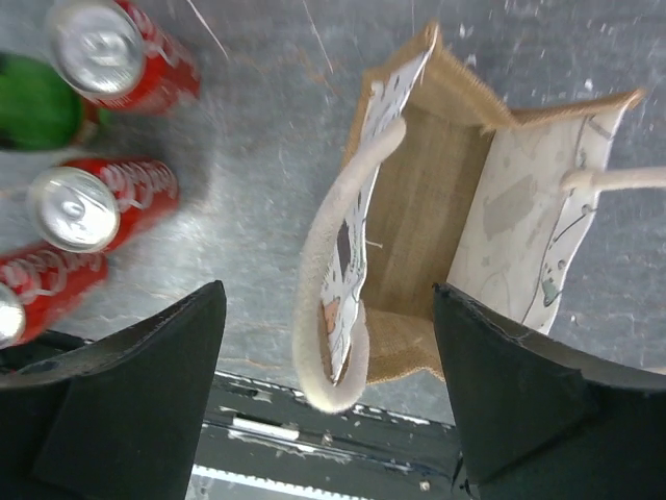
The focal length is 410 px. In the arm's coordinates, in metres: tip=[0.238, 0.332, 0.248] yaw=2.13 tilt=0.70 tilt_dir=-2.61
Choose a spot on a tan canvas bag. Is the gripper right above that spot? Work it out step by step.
Tan canvas bag: at (450, 145)
Where the gripper would land: (322, 221)
Gap right in the picture ≈ 0.115 m
Gap up in the picture ≈ 0.070 m
Picture right, in the arm's axes = (cos(yaw), sin(yaw)) = (cos(2.13), sin(2.13)) = (-0.531, 0.848)
Picture up, in the arm's axes = (-sin(yaw), cos(yaw)) = (-0.848, -0.531)
Move = gap right × picture right + gap up × picture up = 0.115 × (-0.531, 0.848) + 0.070 × (-0.848, -0.531) = (-0.120, 0.060) m
Target = tip + move = (0.238, 0.332) + (-0.120, 0.060) = (0.118, 0.392) m
Distance to move = √((-0.120)² + 0.060²) = 0.134 m
Lined up (within 0.02 m)? 0.134 ≥ 0.02, so no
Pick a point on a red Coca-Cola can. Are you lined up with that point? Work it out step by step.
Red Coca-Cola can: at (88, 203)
Where the gripper would land: (322, 221)
Gap right in the picture ≈ -0.148 m
Gap up in the picture ≈ 0.025 m
Picture right, in the arm's axes = (cos(yaw), sin(yaw)) = (cos(2.13), sin(2.13)) = (-0.531, 0.848)
Picture up, in the arm's axes = (-sin(yaw), cos(yaw)) = (-0.848, -0.531)
Move = gap right × picture right + gap up × picture up = -0.148 × (-0.531, 0.848) + 0.025 × (-0.848, -0.531) = (0.057, -0.139) m
Target = tip + move = (0.238, 0.332) + (0.057, -0.139) = (0.295, 0.193) m
Distance to move = √(0.057² + (-0.139)²) = 0.150 m
Lined up (within 0.02 m)? 0.150 ≥ 0.02, so no
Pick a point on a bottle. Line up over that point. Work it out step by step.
Bottle: at (45, 115)
Where the gripper would land: (322, 221)
Gap right in the picture ≈ -0.189 m
Gap up in the picture ≈ 0.083 m
Picture right, in the arm's axes = (cos(yaw), sin(yaw)) = (cos(2.13), sin(2.13)) = (-0.531, 0.848)
Picture up, in the arm's axes = (-sin(yaw), cos(yaw)) = (-0.848, -0.531)
Move = gap right × picture right + gap up × picture up = -0.189 × (-0.531, 0.848) + 0.083 × (-0.848, -0.531) = (0.030, -0.204) m
Target = tip + move = (0.238, 0.332) + (0.030, -0.204) = (0.268, 0.128) m
Distance to move = √(0.030² + (-0.204)²) = 0.206 m
Lined up already (within 0.02 m)? 0.206 ≥ 0.02, so no
